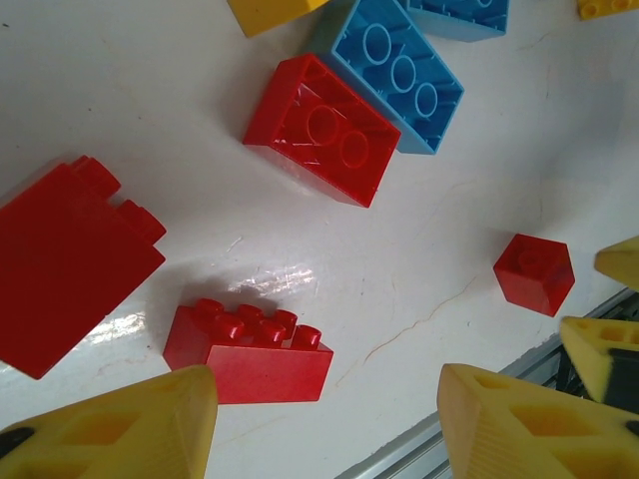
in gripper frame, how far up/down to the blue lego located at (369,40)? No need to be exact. up 75 millimetres
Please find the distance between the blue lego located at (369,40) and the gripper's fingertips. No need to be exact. 114 millimetres
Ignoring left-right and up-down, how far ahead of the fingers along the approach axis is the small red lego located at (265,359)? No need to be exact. 25 millimetres
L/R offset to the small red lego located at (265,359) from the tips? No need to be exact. left 19 millimetres
